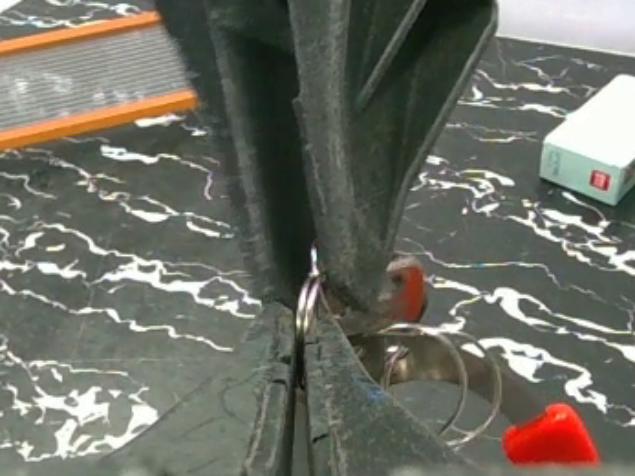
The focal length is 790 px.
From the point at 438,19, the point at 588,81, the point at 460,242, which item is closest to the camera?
the point at 438,19

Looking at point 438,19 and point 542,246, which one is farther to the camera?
point 542,246

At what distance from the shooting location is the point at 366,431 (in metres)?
0.086

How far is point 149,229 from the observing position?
0.518 m

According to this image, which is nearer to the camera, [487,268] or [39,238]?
[487,268]

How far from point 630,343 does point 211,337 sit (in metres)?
0.225

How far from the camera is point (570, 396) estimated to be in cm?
39.5

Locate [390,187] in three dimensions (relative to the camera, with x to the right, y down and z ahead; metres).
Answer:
(0.014, -0.010, 0.153)

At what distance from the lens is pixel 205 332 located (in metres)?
0.441

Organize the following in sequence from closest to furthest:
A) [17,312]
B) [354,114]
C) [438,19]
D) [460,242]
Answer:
[354,114]
[438,19]
[17,312]
[460,242]

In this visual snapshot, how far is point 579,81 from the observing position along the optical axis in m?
0.648

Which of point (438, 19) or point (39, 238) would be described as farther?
point (39, 238)

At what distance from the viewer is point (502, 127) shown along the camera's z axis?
23.57 inches

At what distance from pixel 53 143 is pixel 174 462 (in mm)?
573

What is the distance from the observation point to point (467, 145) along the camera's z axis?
578mm

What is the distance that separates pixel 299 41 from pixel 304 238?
0.125ft

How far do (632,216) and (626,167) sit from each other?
0.106 feet

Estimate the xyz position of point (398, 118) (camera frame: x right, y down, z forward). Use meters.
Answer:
(0.016, -0.024, 0.159)

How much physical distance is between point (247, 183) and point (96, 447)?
280 mm

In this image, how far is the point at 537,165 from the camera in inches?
21.78

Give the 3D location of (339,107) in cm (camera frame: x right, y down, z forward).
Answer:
(0.4, -2.2, 13.5)

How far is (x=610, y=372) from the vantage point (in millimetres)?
405

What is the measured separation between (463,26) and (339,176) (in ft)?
0.187
